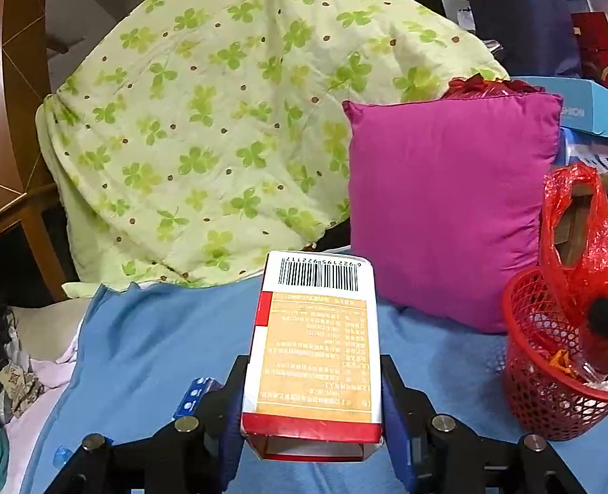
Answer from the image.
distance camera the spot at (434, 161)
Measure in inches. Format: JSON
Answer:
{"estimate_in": 16.6}
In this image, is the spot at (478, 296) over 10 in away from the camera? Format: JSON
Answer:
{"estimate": true}
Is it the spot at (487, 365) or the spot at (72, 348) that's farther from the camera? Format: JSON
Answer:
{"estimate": "spot at (72, 348)"}
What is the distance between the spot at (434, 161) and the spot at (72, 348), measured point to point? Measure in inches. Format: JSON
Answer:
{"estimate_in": 34.3}
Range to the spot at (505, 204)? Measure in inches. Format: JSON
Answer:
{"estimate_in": 13.9}
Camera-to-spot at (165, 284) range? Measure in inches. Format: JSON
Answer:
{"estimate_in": 29.6}
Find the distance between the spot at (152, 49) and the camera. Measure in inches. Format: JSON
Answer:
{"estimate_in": 34.8}
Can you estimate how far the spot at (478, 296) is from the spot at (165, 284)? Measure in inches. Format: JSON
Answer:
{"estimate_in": 27.5}
